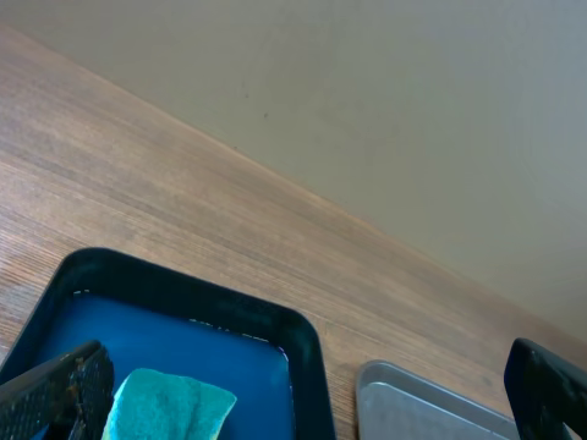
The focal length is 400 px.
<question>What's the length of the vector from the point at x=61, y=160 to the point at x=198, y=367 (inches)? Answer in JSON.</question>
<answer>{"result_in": 9.7}</answer>
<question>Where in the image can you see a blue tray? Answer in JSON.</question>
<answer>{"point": [173, 330]}</answer>
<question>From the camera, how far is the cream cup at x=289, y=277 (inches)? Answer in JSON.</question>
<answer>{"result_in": null}</answer>
